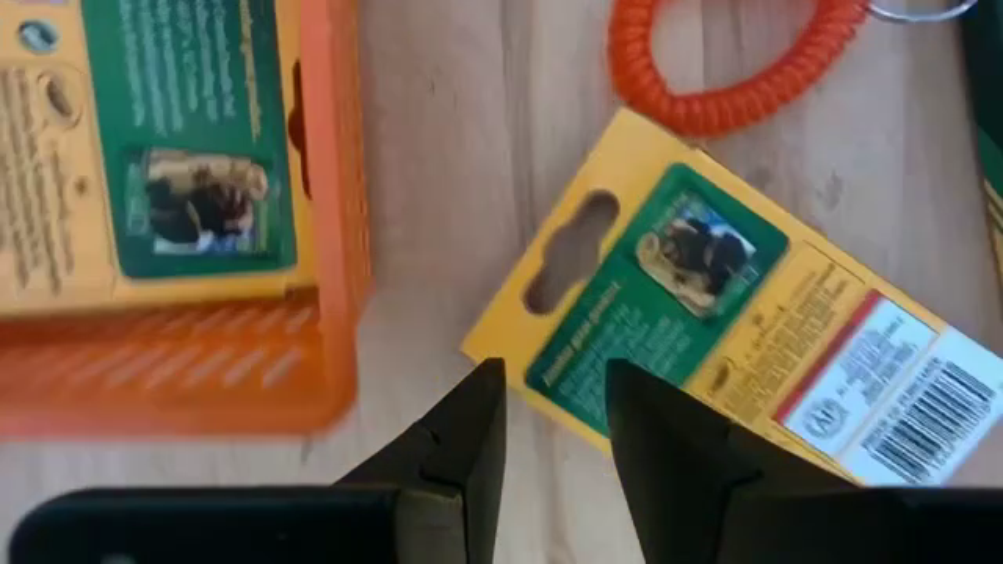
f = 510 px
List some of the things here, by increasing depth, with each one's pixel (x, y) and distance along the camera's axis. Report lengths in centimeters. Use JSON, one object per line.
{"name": "orange plastic basket", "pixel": [279, 365], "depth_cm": 8.6}
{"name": "red coiled wristband", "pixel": [834, 24], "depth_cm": 11.0}

